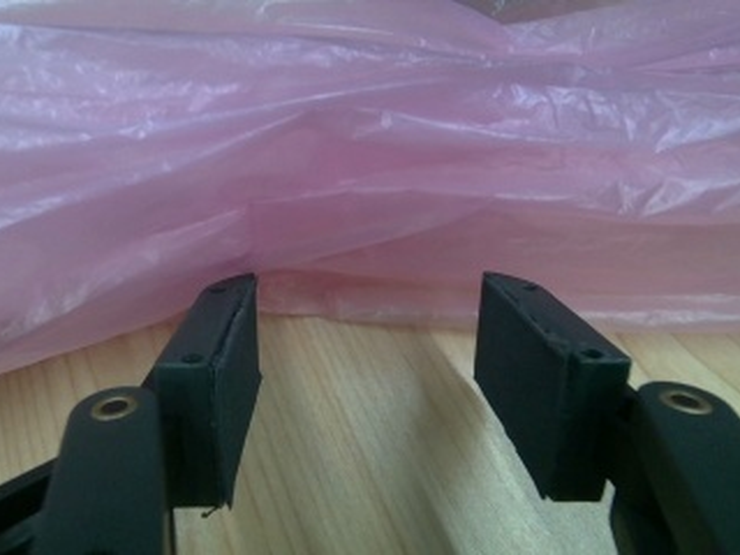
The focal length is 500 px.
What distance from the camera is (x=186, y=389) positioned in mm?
66

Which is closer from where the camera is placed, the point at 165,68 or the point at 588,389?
the point at 588,389

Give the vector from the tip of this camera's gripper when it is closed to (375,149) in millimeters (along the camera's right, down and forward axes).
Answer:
(2, -35, 1)

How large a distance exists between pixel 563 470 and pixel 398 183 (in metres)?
0.062

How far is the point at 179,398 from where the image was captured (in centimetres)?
6.6

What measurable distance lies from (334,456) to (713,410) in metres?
0.069

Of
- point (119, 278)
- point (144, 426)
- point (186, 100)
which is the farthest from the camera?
point (186, 100)

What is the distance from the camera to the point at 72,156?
0.105 metres

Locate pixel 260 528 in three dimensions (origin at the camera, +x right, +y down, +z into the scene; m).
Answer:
(-0.022, 0.049, 0.097)

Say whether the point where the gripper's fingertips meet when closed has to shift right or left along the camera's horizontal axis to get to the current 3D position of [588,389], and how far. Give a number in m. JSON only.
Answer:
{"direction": "right", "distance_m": 0.031}

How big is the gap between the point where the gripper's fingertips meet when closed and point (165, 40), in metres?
0.084

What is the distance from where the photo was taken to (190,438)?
0.067 meters

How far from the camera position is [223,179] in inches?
4.08

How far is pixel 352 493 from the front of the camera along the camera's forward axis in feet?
0.339

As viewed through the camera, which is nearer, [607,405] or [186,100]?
[607,405]

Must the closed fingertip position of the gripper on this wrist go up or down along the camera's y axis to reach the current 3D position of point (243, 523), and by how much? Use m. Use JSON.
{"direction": "down", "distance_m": 0.040}

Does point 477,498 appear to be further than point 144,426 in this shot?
Yes

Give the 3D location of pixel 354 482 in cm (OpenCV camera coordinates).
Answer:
(-0.3, 4.3, 10.5)

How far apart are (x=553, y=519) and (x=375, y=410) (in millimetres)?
41

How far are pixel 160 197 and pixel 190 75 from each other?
0.044 metres

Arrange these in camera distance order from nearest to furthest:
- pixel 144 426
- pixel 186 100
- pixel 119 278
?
pixel 144 426
pixel 119 278
pixel 186 100

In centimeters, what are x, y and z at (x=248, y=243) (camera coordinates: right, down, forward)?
(-2.5, -0.7, 10.2)

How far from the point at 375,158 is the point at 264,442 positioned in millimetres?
65

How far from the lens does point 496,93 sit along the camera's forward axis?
13.0cm

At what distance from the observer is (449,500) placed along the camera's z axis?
0.105 m

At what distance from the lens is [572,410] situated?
0.073m
